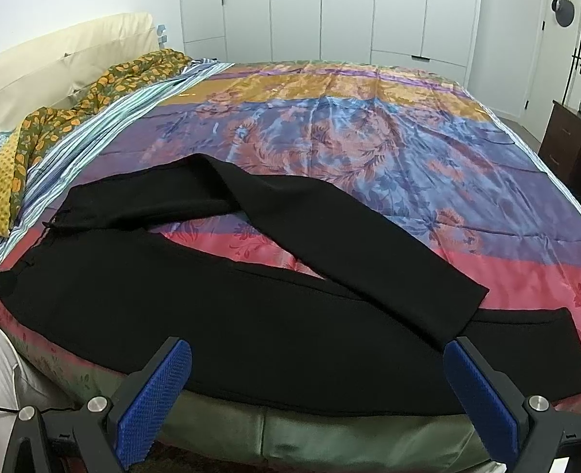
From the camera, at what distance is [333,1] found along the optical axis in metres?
1.725

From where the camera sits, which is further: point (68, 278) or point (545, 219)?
point (545, 219)

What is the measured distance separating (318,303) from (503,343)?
221 millimetres

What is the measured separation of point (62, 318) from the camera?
1.033 ft

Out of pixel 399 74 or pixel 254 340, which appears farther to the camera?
pixel 399 74

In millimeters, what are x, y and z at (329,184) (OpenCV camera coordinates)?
(68, -92, 517)

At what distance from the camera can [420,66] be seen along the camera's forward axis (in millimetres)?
1942

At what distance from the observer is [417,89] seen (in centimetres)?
106.5

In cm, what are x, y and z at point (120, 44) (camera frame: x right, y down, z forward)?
(-93.0, -103.0, 116.0)

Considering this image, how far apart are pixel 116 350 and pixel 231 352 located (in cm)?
14.3

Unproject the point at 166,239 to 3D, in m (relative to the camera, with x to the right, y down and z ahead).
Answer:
(-0.188, 0.003, 0.425)

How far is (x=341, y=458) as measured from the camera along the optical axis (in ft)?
0.742

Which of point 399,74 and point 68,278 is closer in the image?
point 68,278

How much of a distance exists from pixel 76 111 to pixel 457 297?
133.9 centimetres

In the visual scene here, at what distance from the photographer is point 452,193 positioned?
50.1cm

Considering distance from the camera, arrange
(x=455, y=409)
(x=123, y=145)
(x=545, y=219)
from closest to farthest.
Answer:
1. (x=455, y=409)
2. (x=545, y=219)
3. (x=123, y=145)

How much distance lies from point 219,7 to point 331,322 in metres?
2.559

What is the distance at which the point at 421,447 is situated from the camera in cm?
21.5

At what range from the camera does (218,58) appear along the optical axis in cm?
215.3

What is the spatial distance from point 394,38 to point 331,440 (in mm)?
2479

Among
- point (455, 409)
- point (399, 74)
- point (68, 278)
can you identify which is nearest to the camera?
point (455, 409)

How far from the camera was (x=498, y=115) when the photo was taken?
2313mm

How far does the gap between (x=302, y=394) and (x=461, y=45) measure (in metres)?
2.607
